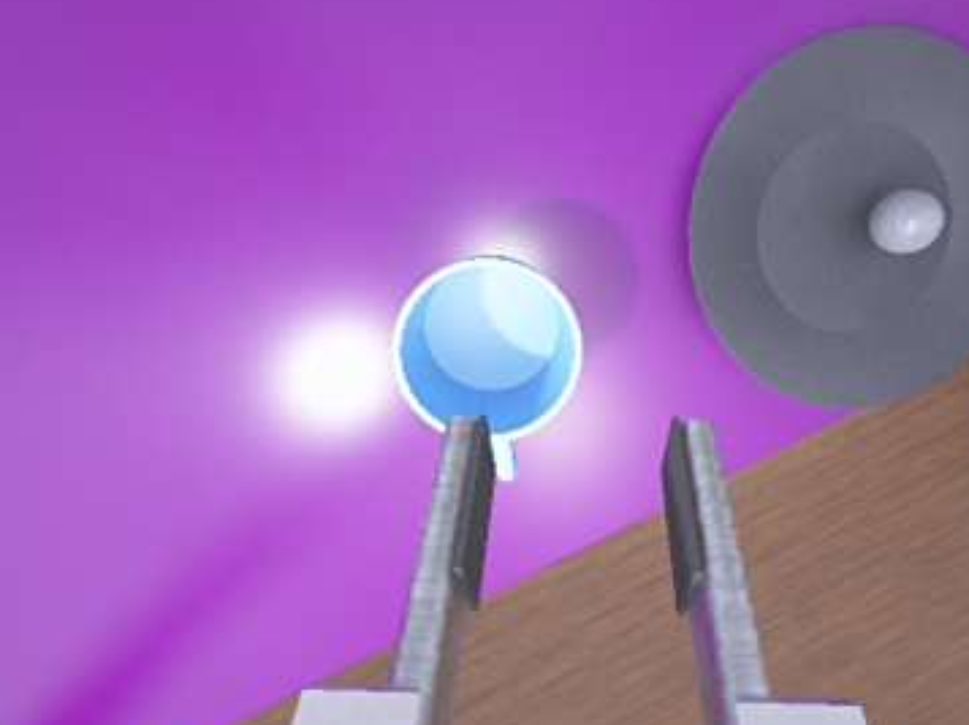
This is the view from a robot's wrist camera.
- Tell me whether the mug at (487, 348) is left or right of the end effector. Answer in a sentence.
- With respect to the fingers, the mug at (487, 348) is located on the left.
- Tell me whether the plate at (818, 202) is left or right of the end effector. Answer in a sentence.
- With respect to the fingers, the plate at (818, 202) is located on the right.
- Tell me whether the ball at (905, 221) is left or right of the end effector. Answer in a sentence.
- With respect to the fingers, the ball at (905, 221) is located on the right.
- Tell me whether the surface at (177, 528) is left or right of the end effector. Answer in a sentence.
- With respect to the fingers, the surface at (177, 528) is located on the left.
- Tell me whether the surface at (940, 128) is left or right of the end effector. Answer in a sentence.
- With respect to the fingers, the surface at (940, 128) is located on the right.
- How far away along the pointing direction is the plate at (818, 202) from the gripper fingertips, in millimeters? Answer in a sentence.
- The forward distance from the fingertips along the approach axis to the plate at (818, 202) is 237 mm.
